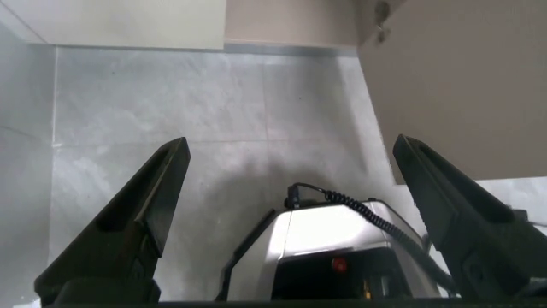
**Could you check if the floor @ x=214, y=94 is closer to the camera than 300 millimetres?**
no

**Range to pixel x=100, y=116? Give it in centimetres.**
approx. 65.8 centimetres

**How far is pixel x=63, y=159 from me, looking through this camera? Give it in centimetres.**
approx. 65.5 centimetres

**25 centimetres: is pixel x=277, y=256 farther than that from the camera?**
yes

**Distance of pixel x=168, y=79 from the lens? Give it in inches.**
approx. 27.3 inches

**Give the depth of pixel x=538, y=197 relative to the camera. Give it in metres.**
approx. 0.983 metres

